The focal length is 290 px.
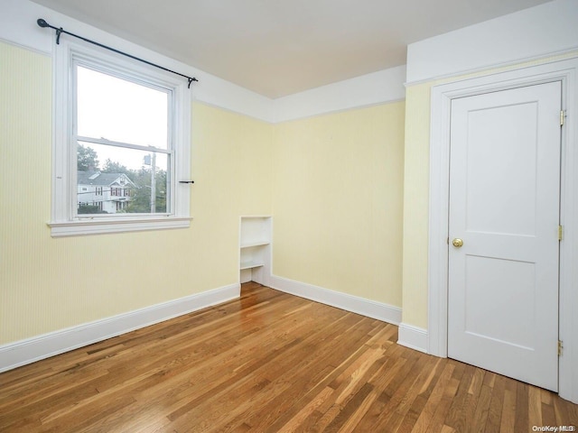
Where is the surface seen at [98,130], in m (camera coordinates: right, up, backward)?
(-1.74, 0.79, -2.64)

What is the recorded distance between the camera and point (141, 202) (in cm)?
299

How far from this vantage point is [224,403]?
6.13 ft

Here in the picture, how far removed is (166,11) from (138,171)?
146cm

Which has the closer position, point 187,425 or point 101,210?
point 187,425

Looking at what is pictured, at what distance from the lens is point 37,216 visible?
2295 millimetres

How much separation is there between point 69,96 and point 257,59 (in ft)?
5.83

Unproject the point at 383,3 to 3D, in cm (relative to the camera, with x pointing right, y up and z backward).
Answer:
(70, 159, -215)

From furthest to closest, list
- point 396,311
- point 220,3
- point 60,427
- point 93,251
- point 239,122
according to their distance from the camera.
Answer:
point 239,122, point 396,311, point 93,251, point 220,3, point 60,427

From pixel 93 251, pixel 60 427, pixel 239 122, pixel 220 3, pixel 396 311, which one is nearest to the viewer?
pixel 60 427

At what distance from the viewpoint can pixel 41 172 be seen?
91.0 inches

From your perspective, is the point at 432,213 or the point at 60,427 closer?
the point at 60,427

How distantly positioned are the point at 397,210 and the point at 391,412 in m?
1.91

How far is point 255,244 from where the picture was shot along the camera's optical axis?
4203 millimetres

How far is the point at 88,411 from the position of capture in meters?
1.77

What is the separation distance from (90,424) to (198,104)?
302 cm

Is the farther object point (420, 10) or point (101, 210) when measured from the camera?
point (101, 210)

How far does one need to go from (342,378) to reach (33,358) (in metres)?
2.42

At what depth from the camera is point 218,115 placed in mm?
3559

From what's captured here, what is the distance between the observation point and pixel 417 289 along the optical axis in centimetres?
264

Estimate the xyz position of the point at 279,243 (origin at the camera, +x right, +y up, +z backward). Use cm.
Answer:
(-14, -40, -429)

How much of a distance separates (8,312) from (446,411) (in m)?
3.18

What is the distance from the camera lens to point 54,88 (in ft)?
7.70
